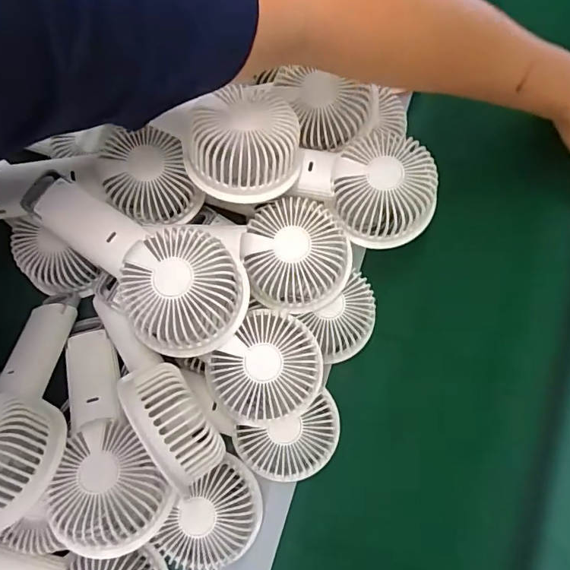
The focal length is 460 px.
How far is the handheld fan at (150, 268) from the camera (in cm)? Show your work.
Opposite edges: (49, 175), (221, 346)
Actual size ≈ 17.2 cm
Size in the image = √((221 − 49)² + (346 − 175)²) = 243 px
Depth = focal length × actual size / size in the image = 460 × 17.2 / 243 = 32.6 cm
